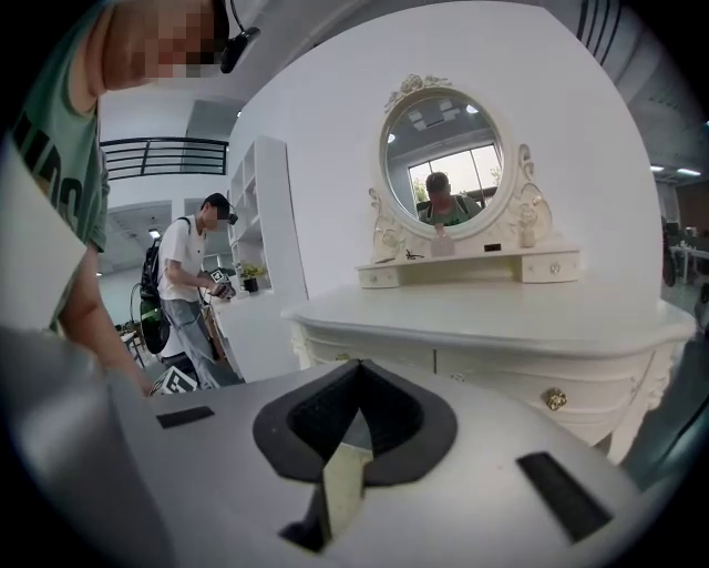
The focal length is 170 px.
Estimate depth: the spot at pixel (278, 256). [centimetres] The depth is 111.4 cm.
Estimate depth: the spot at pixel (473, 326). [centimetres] The depth is 23.9 cm.
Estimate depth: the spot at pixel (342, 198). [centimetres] The depth is 84.8 cm.
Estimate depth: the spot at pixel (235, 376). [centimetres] The depth is 117.7 cm.
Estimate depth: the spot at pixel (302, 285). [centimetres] The depth is 125.2 cm.
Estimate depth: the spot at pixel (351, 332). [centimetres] The depth is 33.6 cm.
